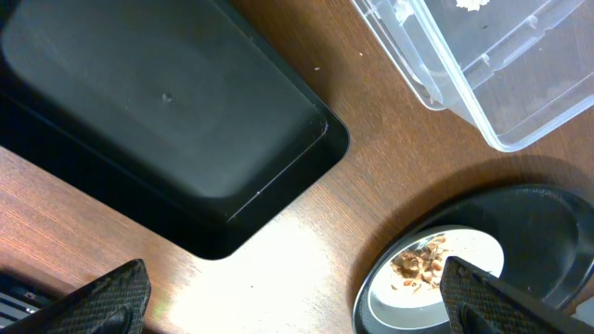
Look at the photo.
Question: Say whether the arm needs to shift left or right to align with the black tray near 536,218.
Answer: Right

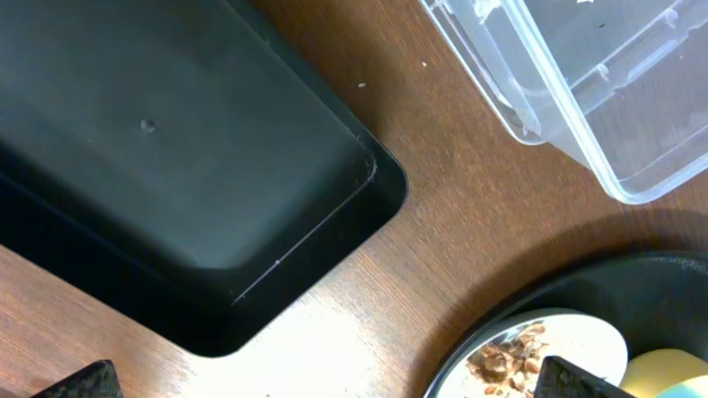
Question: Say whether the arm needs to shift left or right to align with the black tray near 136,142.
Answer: Left

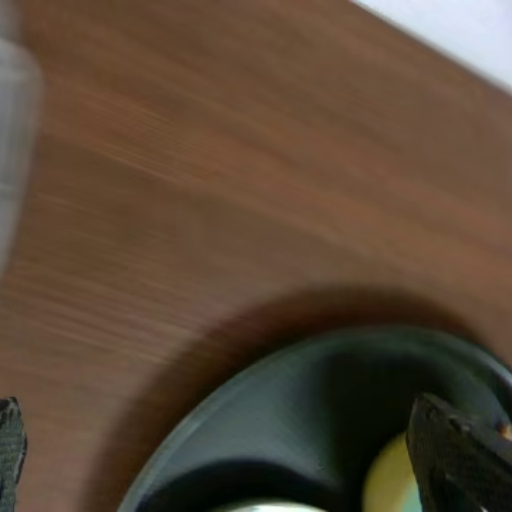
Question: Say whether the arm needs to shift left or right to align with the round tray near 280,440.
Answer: Right

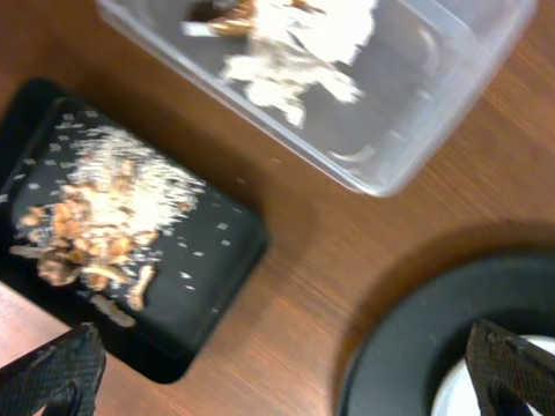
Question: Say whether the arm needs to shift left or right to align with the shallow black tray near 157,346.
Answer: Left

